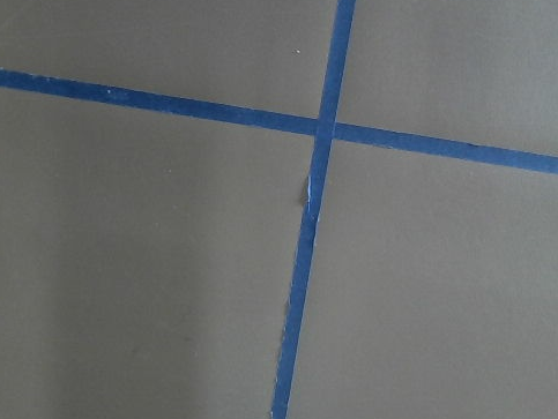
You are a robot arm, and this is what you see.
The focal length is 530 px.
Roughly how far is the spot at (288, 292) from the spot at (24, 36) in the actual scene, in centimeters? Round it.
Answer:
Roughly 21 centimeters
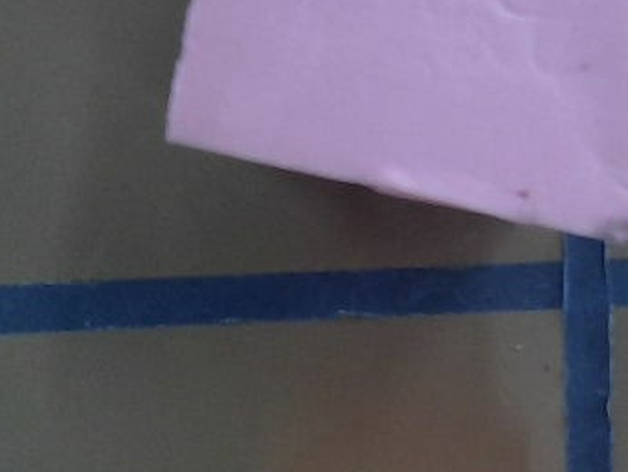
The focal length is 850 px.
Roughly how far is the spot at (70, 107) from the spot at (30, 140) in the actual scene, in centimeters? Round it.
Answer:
Roughly 1 centimeter
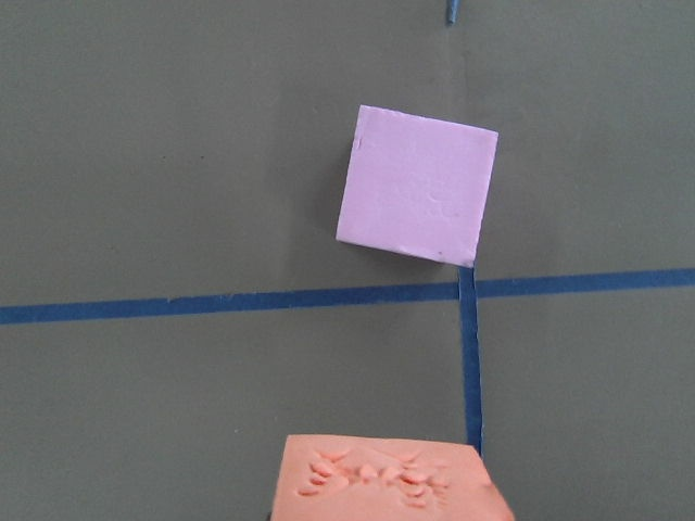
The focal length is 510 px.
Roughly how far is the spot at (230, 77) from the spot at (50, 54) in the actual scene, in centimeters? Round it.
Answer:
Roughly 10 centimeters
